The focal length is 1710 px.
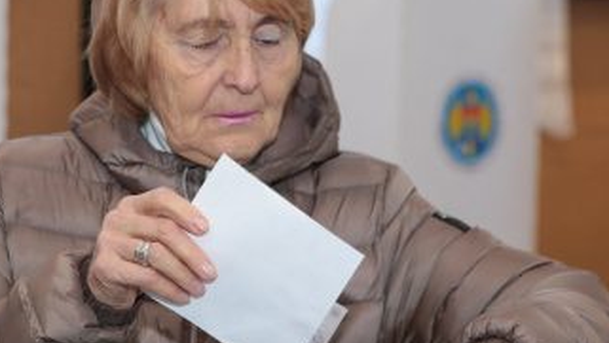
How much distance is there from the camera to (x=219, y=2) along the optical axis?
1.68 meters

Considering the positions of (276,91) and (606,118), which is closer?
(276,91)

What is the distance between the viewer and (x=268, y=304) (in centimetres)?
142

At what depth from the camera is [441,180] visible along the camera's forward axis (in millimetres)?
3526

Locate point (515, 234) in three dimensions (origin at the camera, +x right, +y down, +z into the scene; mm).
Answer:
(445, 132, 3627)

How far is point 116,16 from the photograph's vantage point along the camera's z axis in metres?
1.76

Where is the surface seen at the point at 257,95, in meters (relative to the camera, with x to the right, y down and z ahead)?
(-0.05, -0.08, 1.72)

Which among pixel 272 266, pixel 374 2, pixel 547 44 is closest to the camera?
pixel 272 266

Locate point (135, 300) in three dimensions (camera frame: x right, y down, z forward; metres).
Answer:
(-0.14, 0.11, 1.43)

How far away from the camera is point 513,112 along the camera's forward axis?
12.1 ft

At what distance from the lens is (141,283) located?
53.7 inches

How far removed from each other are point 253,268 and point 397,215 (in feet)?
1.48

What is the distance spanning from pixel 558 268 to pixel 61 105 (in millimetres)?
2445

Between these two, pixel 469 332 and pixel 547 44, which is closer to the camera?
pixel 469 332

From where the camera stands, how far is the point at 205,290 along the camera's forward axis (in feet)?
4.57

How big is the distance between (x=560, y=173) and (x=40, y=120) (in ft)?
6.43

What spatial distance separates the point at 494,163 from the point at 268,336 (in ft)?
7.33

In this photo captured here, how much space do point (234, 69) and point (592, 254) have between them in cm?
390

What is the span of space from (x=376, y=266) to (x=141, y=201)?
1.58 ft

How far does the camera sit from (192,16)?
1692 millimetres

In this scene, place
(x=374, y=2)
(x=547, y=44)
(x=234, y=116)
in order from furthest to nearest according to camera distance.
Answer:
(x=547, y=44), (x=374, y=2), (x=234, y=116)

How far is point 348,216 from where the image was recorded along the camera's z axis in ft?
5.89

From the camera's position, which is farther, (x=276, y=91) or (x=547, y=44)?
(x=547, y=44)
